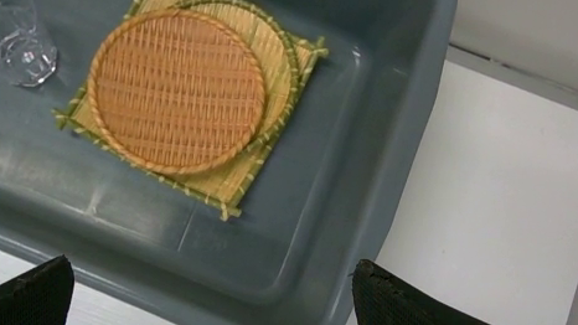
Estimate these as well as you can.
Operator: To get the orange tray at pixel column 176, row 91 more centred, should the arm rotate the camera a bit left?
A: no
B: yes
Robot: B
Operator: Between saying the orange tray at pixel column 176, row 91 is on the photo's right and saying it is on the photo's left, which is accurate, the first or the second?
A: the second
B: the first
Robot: A
